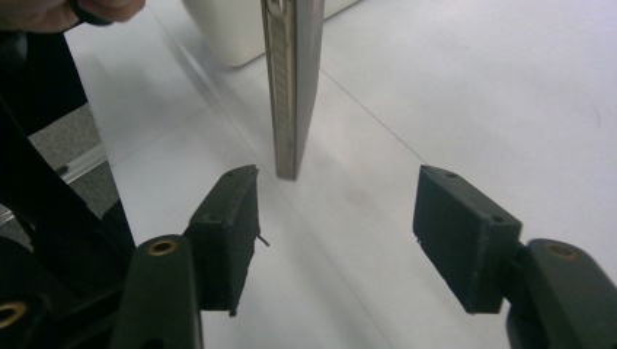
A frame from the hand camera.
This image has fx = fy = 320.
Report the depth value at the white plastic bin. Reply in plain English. It's roughly 265 millimetres from the lens.
